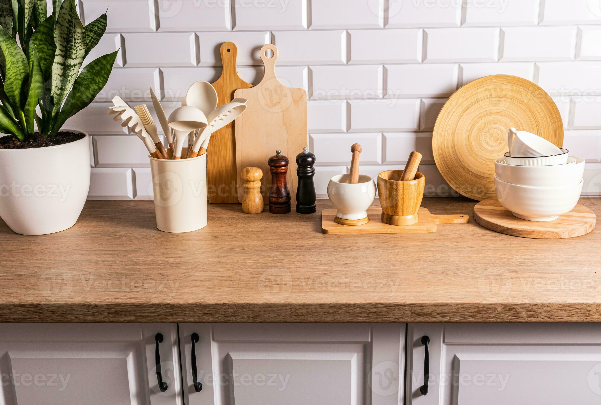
**Distance of the cooking spoon located at (217, 124) from camera < 2 m?**
Yes

**Camera-to-wooden pestle located at (354, 164) range? I need it in meters.**
1.5 m

**Work out how far the round bamboo plate located at (488, 128) is from the camera's viewpoint. I need it in meters.**
1.7 m

**What's the depth to the black pepper grinder located at (305, 182)? I need it in meters.**
1.6 m

**camera to the cream utensil holder distance pls
I need it in meters.**
1.5 m

**The cream utensil holder located at (179, 193) from the wooden pestle located at (354, 164), distance? I need it in meters.**
0.4 m

**Distance between point (453, 144) and the black pepper grinder located at (305, 182) please
I need it in meters.**
0.4 m

**Which object lies further away from the lens, point (453, 144) or point (461, 300)?**
Point (453, 144)

